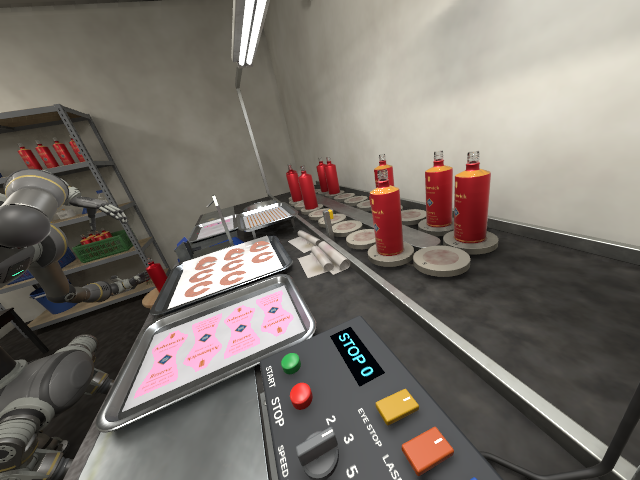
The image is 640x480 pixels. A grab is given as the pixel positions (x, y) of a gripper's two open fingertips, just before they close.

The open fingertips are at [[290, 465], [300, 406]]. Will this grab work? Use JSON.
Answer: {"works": false, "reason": "finger_hits_object"}

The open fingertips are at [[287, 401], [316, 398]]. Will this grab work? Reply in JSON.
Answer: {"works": true}

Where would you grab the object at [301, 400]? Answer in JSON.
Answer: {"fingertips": [[283, 408], [319, 388]]}

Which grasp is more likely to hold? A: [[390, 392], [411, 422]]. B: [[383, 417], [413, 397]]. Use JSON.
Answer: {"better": "A", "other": "finger_hits_object"}

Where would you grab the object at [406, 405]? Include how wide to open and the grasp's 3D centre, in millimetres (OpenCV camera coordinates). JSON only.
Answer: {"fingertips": [[385, 390], [411, 428]], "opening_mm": 46, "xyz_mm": [90, 195, 270]}

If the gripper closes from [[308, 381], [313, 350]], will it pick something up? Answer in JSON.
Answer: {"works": false, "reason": "misses"}

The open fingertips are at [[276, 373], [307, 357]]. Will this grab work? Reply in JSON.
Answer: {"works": true}

